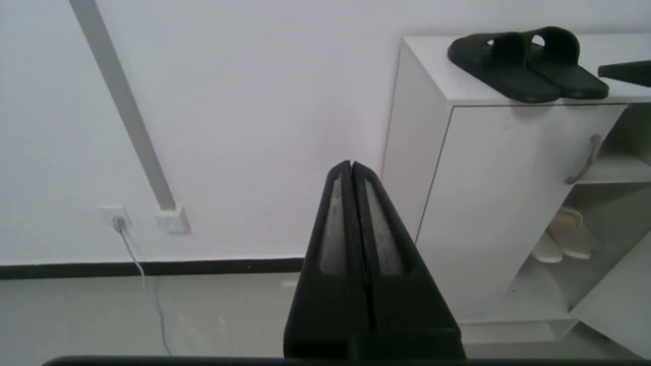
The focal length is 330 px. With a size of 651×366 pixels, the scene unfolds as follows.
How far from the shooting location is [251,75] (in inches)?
24.19

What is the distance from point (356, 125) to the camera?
0.69 meters

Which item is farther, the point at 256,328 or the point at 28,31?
the point at 256,328

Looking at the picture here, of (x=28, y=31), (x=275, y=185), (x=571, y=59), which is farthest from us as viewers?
(x=275, y=185)

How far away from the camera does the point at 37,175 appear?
0.72m

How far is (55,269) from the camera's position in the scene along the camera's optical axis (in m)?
0.92

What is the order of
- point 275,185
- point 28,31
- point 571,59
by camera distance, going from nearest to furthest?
point 571,59 < point 28,31 < point 275,185

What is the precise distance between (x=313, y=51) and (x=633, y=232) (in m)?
0.69

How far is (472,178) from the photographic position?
0.47 m

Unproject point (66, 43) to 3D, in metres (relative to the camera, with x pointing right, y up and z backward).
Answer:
(-0.438, 0.248, -0.561)

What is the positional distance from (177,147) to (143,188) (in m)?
0.15

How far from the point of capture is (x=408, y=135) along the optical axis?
1.836 ft

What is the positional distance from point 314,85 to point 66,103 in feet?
1.56

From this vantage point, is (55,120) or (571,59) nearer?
(571,59)

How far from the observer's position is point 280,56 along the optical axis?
0.60 m

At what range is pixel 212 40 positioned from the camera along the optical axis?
57.2 cm

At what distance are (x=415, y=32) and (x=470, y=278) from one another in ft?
1.59

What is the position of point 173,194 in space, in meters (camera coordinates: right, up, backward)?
(-0.350, -0.018, -0.777)

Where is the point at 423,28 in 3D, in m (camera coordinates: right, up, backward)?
(0.184, 0.284, -0.583)

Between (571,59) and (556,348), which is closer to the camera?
(571,59)

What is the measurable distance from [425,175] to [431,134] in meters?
0.06

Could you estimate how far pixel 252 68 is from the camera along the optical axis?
60.7cm

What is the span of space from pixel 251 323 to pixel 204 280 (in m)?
0.19
